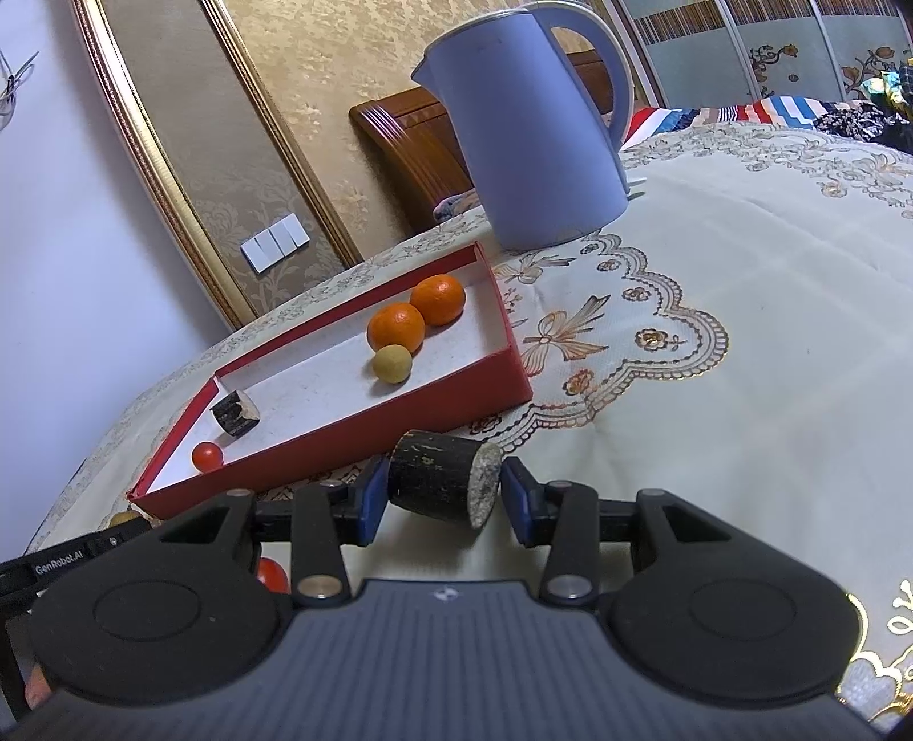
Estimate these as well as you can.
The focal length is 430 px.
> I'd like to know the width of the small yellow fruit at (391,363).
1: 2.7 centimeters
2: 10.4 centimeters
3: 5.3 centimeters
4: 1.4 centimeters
1
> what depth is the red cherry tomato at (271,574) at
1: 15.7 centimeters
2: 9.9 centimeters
1
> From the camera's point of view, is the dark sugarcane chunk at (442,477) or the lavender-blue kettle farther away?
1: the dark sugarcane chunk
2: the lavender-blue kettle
2
